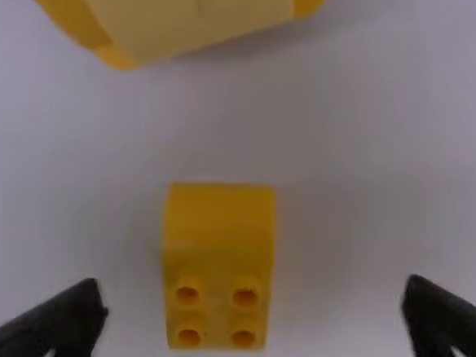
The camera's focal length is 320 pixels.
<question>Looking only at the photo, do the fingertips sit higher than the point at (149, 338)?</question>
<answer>yes</answer>
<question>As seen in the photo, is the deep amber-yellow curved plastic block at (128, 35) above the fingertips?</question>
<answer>yes</answer>
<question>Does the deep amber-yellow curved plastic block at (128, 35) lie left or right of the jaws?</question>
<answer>left</answer>
